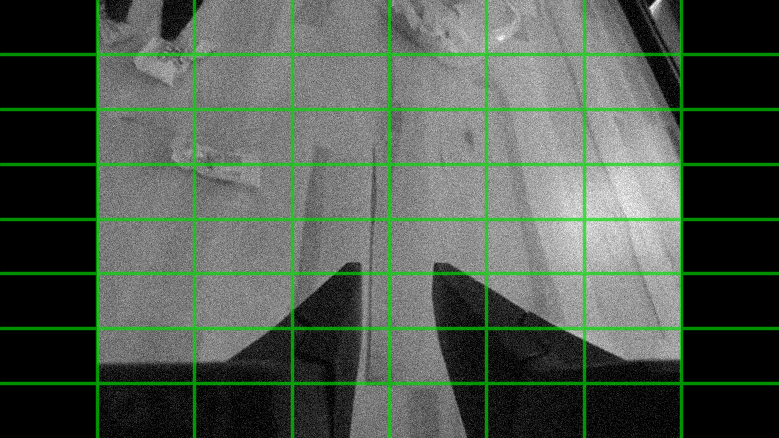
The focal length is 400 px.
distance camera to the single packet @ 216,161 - 23.7cm.
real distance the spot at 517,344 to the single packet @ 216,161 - 22.0cm.
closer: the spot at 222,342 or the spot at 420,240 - The spot at 222,342.
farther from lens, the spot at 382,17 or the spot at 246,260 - The spot at 382,17.
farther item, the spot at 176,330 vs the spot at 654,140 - The spot at 654,140.
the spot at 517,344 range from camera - 6.6cm.
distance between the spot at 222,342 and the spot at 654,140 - 45.5cm.
